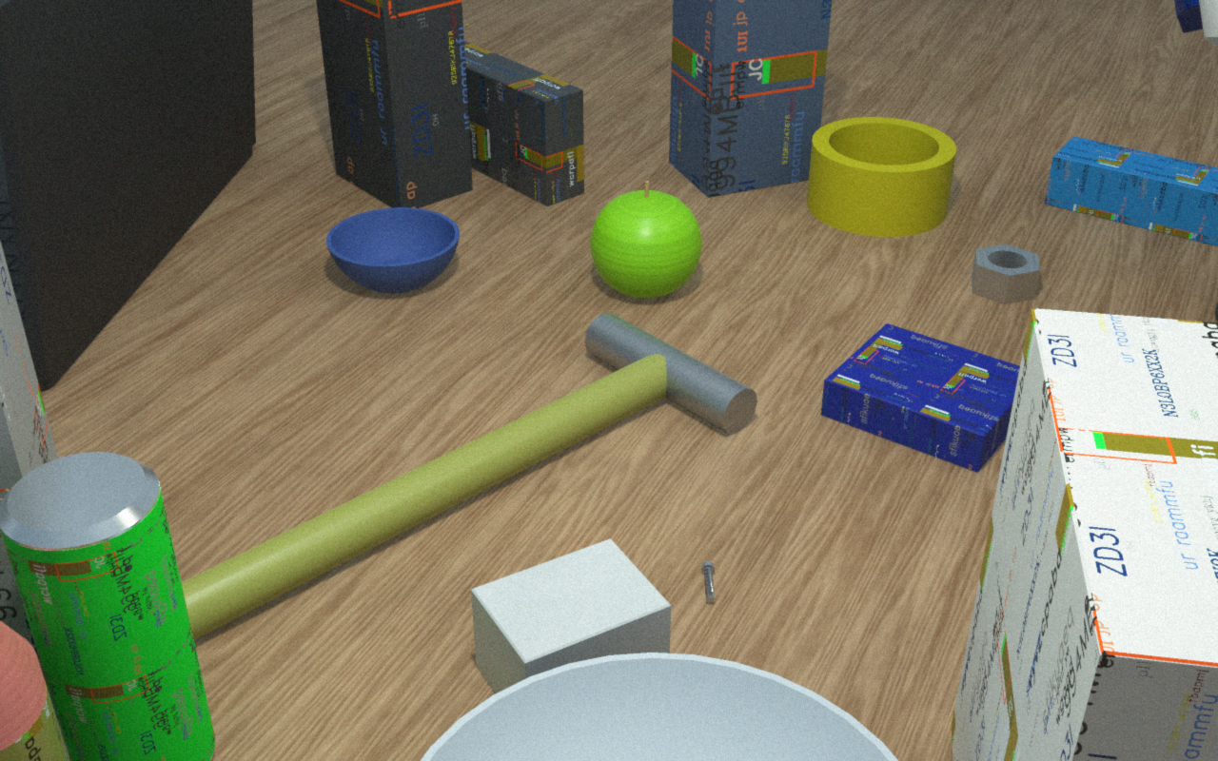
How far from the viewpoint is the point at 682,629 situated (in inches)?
23.63

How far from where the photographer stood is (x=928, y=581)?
627mm

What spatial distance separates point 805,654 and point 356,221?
0.45 m

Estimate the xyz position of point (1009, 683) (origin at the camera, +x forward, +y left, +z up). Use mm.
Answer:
(426, -126, -95)

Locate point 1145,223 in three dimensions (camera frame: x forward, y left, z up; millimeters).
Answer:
(937, -371, 109)

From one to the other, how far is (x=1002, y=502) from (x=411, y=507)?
28.9 centimetres

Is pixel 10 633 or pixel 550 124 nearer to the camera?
pixel 10 633

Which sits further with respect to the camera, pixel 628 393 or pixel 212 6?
pixel 212 6

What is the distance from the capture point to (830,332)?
82.0cm

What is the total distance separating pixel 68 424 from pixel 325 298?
7.17 inches

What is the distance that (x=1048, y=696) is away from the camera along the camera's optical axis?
364 millimetres

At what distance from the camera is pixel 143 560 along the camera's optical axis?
1.521 feet

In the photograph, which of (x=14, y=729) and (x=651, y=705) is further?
(x=651, y=705)

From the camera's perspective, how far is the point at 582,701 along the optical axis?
1.692ft

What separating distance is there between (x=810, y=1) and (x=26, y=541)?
666mm

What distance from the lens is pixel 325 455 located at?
71.2 cm

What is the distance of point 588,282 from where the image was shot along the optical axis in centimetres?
87.4
